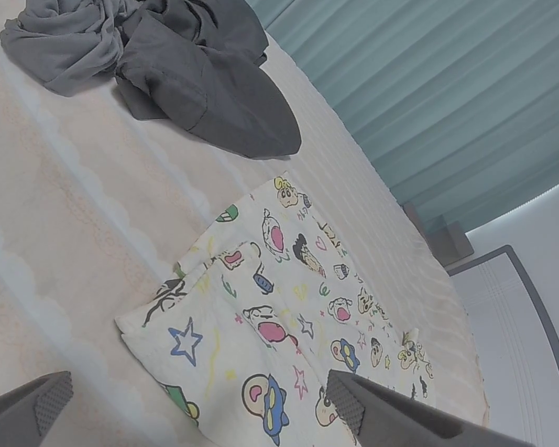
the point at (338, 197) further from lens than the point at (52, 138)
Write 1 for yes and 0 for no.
1
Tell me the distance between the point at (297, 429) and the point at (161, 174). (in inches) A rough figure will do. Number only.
9
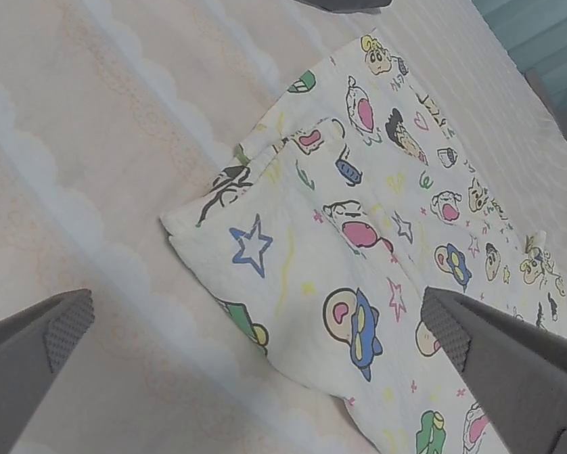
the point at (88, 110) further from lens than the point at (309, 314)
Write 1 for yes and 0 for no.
0
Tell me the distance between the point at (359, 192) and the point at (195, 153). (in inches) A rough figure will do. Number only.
4
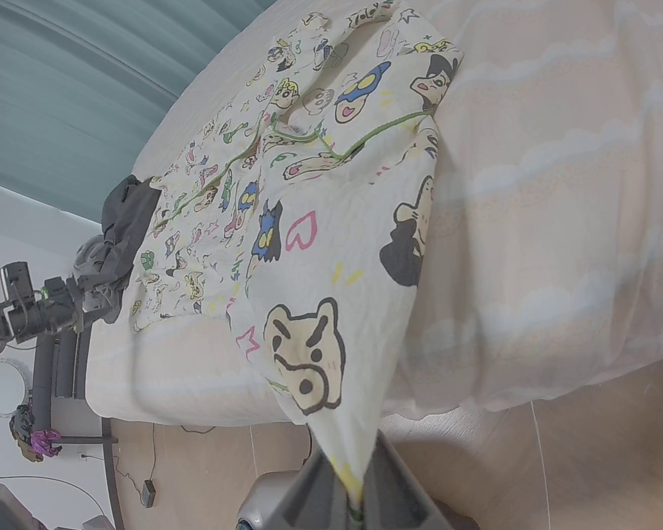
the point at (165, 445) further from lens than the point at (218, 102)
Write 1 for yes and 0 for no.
1
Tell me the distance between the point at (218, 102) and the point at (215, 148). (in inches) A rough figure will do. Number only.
10
